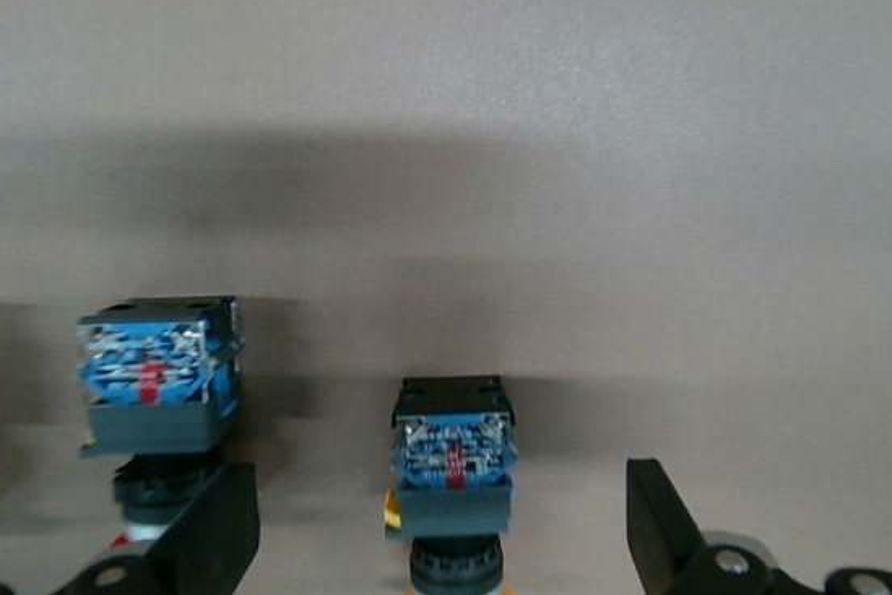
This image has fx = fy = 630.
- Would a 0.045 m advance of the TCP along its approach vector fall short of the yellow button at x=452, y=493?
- No.
